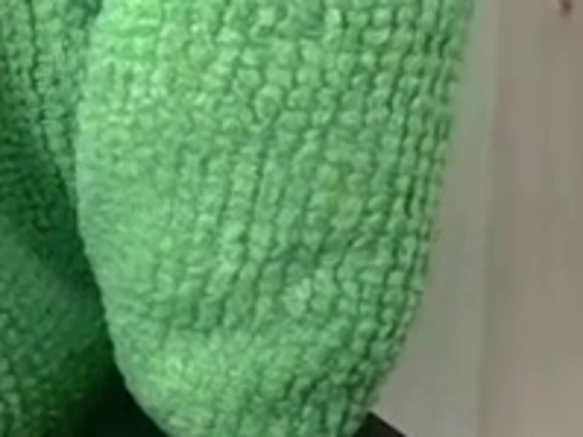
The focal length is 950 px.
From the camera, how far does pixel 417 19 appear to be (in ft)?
0.293

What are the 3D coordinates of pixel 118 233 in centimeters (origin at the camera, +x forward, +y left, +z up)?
(9.4, 1.7, -0.1)

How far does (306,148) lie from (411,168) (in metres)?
0.010

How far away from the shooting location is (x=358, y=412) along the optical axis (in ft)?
0.289

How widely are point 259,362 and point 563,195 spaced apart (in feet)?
0.255

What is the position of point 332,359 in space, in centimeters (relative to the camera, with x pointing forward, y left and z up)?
(8.8, -0.3, -1.3)

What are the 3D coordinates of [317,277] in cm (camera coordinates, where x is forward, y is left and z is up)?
(8.9, -0.2, -0.5)

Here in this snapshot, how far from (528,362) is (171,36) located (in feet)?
0.284

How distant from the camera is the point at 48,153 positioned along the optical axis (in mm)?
110

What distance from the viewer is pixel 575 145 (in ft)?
0.493

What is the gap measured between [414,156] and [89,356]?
1.77 inches

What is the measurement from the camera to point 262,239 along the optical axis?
0.294 feet

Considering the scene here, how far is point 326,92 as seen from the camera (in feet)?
0.291

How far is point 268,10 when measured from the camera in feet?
0.289

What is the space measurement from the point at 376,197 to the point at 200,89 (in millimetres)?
19

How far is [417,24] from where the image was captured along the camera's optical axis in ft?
0.293

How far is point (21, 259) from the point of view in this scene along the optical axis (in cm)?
10.7

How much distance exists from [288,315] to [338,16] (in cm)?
2.8
